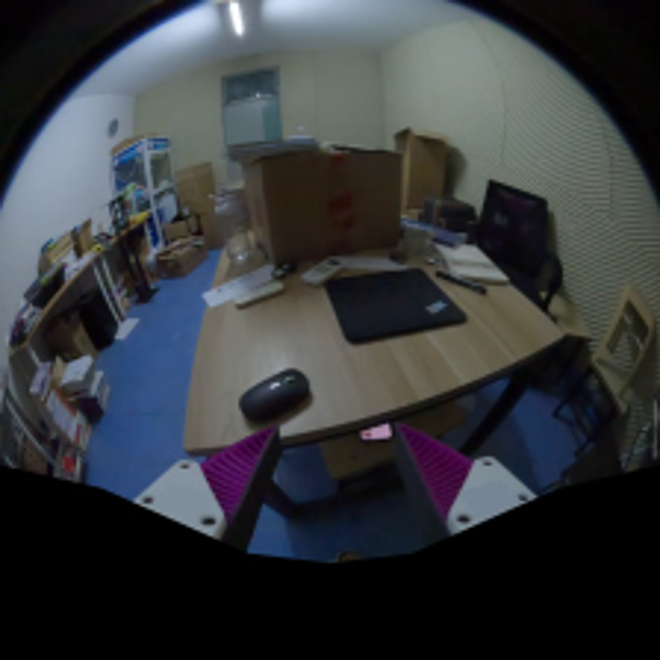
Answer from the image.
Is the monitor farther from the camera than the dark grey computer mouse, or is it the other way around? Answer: monitor
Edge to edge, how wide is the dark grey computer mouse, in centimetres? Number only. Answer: 5.6
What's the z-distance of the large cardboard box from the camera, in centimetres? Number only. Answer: 61.1
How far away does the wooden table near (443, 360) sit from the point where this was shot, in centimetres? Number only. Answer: 39.2
